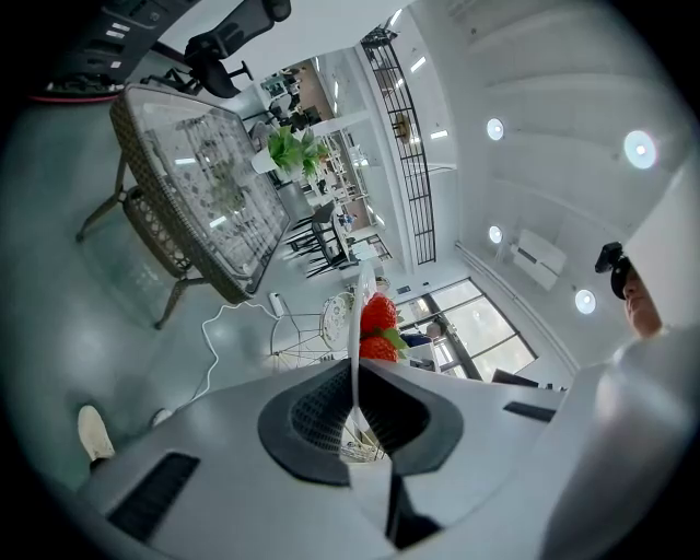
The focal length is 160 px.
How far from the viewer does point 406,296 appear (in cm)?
520.3

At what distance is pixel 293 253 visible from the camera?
247.8cm

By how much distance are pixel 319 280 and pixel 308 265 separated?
42.8 cm

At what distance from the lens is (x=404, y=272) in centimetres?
584.0

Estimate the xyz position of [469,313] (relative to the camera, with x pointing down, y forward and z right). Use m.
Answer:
(1.009, 4.213, 3.466)

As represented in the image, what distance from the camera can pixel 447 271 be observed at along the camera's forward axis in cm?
529.5

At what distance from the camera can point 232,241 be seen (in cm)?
38.0

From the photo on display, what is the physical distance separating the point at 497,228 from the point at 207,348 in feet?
19.069

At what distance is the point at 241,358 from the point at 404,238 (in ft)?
16.907

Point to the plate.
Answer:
(358, 329)

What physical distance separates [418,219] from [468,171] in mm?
2124

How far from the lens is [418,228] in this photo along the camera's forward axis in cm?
498.5

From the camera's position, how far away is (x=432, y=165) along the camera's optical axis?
4255 millimetres

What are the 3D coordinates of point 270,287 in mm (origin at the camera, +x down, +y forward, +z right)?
(84, 1619, -840)

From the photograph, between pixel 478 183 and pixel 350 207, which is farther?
pixel 350 207

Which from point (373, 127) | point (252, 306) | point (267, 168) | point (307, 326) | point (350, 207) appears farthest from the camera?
point (350, 207)

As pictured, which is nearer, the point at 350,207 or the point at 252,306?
the point at 252,306

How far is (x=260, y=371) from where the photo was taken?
39.18 inches
